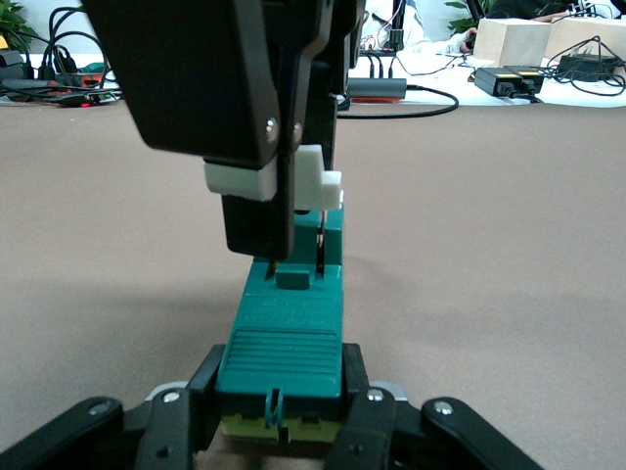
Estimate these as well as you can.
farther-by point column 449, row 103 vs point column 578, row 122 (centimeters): 9.4
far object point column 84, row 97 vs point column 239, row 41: point column 84, row 97
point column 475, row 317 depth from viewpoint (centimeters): 19.4
